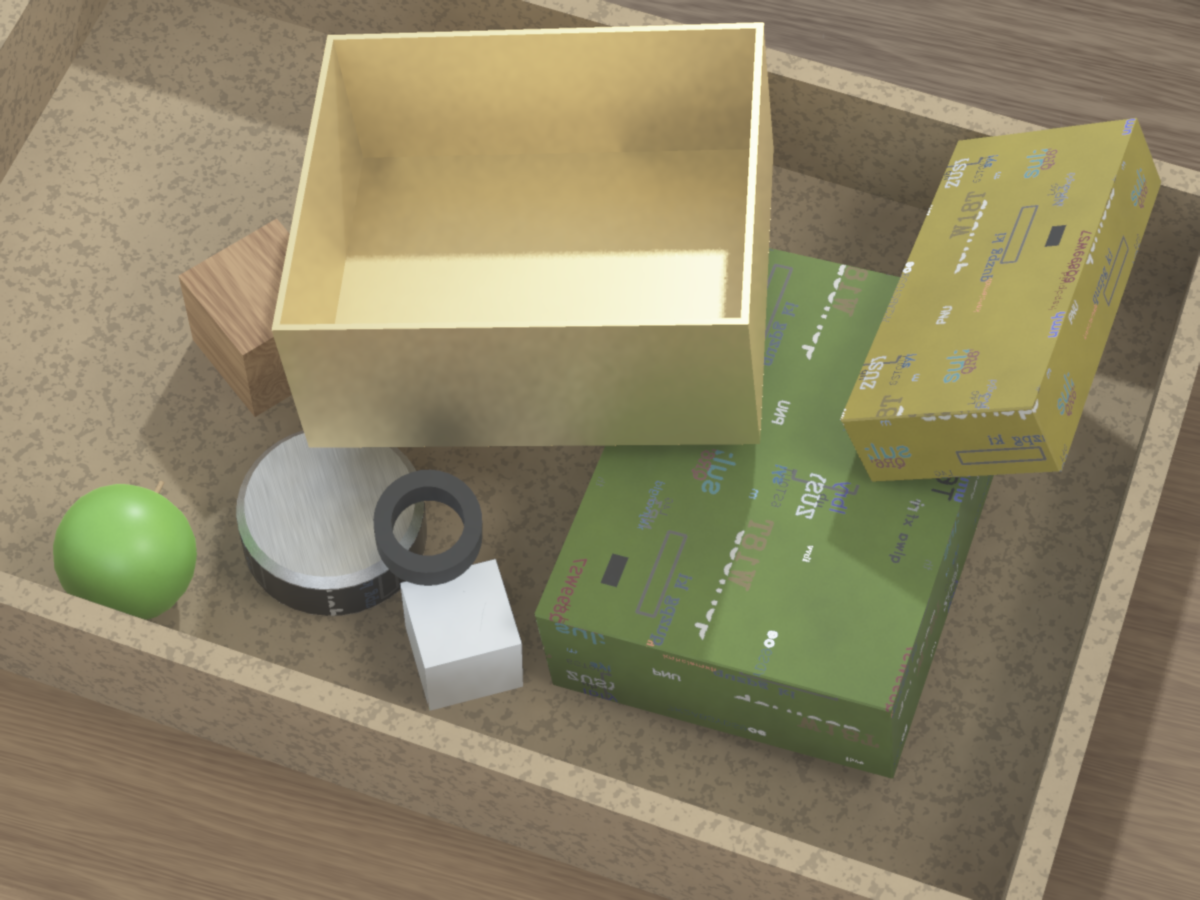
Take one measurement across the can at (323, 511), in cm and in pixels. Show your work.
True span ≈ 7.7 cm
Edges: (314, 614), (329, 448)
Span in pixels = √((329 − 314)² + (614 − 448)²) = 167 px
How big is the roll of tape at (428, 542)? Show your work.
True span ≈ 5.1 cm
Edges: (428, 470), (428, 585)
Span in pixels = 585 − 470 = 115 px
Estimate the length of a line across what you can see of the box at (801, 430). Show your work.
True span ≈ 22.3 cm
Edges: (704, 726), (855, 268)
Span in pixels = √((855 − 704)² + (726 − 268)²) = 482 px
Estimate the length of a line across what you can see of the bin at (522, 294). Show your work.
True span ≈ 19.5 cm
Edges: (520, 30), (524, 445)
Span in pixels = √((524 − 520)² + (445 − 30)²) = 415 px
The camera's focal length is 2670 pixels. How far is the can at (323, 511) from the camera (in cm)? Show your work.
Depth = focal length × true span ÷ span in pixels = 2670 × 7.7 ÷ 167 = 123.1 cm
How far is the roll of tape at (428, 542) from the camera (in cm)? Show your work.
Depth = focal length × true span ÷ span in pixels = 2670 × 5.1 ÷ 115 = 118.4 cm
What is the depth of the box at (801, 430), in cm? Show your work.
Depth = focal length × true span ÷ span in pixels = 2670 × 22.3 ÷ 482 = 123.5 cm
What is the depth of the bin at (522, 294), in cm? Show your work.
Depth = focal length × true span ÷ span in pixels = 2670 × 19.5 ÷ 415 = 125.5 cm
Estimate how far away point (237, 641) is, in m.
1.209
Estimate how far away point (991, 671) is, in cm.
120.5
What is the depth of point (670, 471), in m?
1.178
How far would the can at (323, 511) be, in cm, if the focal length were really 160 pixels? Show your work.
Depth = focal length × true span ÷ span in pixels = 160 × 7.7 ÷ 167 = 7.4 cm
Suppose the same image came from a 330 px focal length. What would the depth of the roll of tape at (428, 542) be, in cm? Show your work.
Depth = focal length × true span ÷ span in pixels = 330 × 5.1 ÷ 115 = 14.6 cm
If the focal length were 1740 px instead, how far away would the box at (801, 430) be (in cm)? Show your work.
Depth = focal length × true span ÷ span in pixels = 1740 × 22.3 ÷ 482 = 80.5 cm
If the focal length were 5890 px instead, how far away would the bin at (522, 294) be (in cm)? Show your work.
Depth = focal length × true span ÷ span in pixels = 5890 × 19.5 ÷ 415 = 276.8 cm
